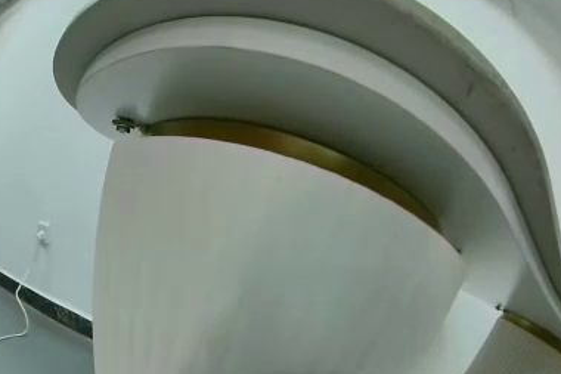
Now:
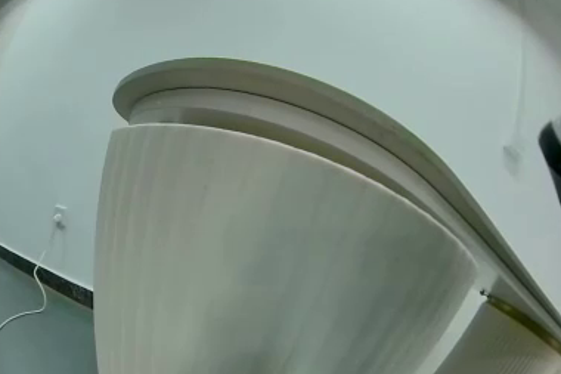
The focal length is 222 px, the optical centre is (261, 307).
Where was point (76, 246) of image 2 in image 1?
[59, 264]
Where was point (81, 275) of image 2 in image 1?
[65, 295]
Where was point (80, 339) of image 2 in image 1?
[64, 364]
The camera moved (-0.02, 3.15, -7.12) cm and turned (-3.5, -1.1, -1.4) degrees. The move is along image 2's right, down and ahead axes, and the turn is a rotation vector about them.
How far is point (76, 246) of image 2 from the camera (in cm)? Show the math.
Same point in image 1: (59, 264)
Lens distortion: too large to triangulate
Estimated depth ≈ 85.8 cm
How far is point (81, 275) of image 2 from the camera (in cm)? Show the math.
Same point in image 1: (65, 295)
Lens distortion: too large to triangulate
Estimated depth ≈ 91.2 cm
